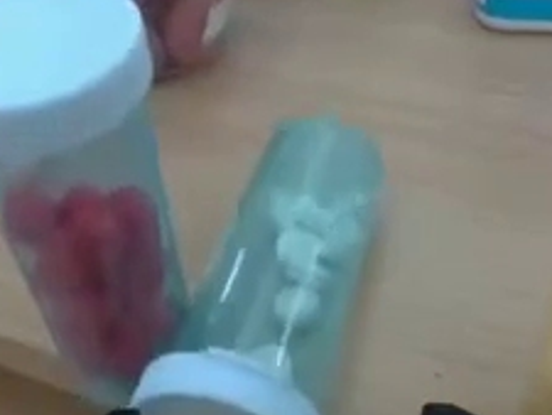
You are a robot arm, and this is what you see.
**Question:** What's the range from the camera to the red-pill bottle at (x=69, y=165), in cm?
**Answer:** 9.0 cm, roughly.

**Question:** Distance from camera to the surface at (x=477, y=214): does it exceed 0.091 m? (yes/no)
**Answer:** yes

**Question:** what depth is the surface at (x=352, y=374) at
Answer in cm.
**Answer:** Its depth is about 12.8 cm.

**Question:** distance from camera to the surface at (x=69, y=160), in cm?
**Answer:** 9.0 cm or so.

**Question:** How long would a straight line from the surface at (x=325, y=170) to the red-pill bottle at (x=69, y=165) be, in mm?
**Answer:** That's roughly 59 mm.

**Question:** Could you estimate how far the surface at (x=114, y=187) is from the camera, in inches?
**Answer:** It's roughly 3.8 in from the lens.

